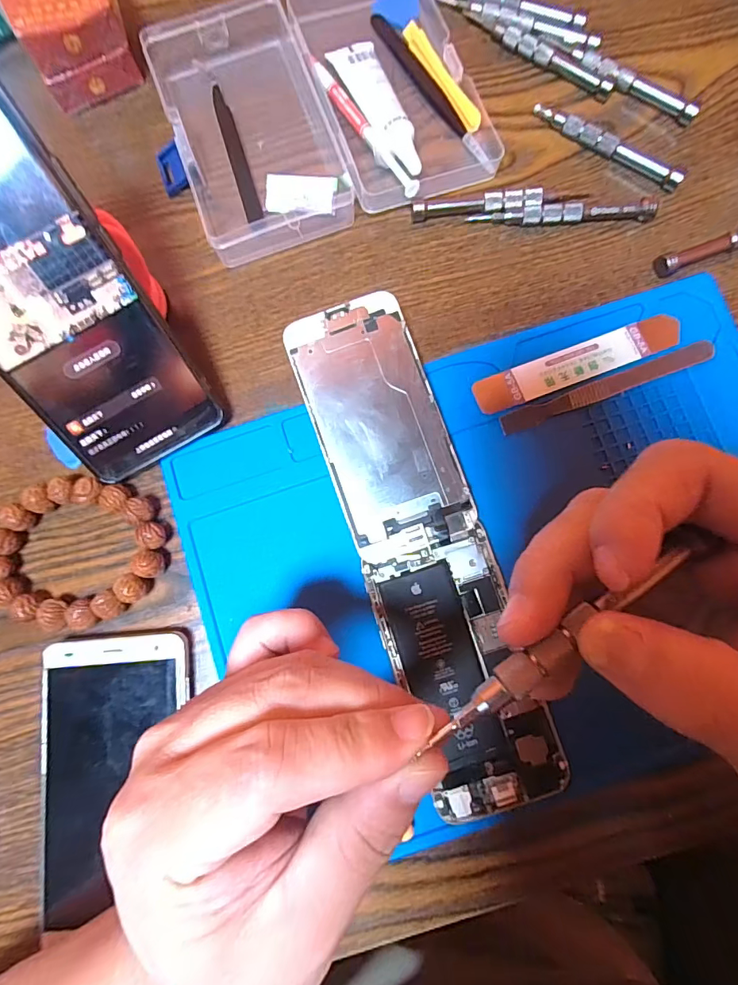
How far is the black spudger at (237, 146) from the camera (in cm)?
27.6
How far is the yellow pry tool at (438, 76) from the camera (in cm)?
27.9
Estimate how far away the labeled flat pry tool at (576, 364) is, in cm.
25.0
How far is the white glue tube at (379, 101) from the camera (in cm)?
26.8
